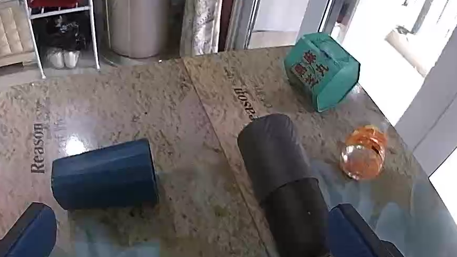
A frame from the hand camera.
Which of the dark blue cup or the black cylinder flask would come nearer the other if slid leftward in the camera's view?
the black cylinder flask
If the black cylinder flask is tapped gently on its right side as the camera sees it, so it shifts a bit, are the dark blue cup and the black cylinder flask closer together or further apart afterwards?
closer together
